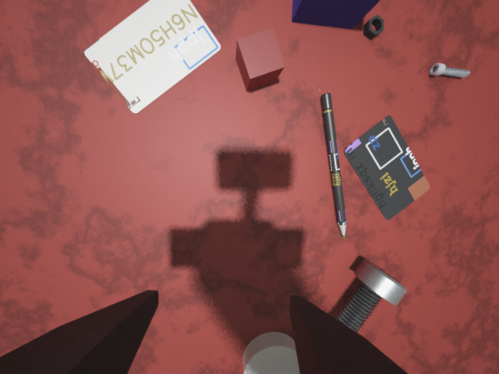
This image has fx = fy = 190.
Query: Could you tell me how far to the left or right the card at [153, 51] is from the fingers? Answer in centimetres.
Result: Estimate: 6.1 cm left.
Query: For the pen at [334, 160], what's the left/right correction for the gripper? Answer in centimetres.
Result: That's 8.5 cm right.
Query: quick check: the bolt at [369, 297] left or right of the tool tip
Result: Looks like right.
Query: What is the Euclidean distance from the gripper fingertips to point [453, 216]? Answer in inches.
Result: Around 9.7 in, I'd say.
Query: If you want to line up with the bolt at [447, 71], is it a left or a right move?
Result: For the bolt at [447, 71], it's right.
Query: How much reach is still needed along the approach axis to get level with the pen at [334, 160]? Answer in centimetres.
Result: The pen at [334, 160]: 8.8 cm.
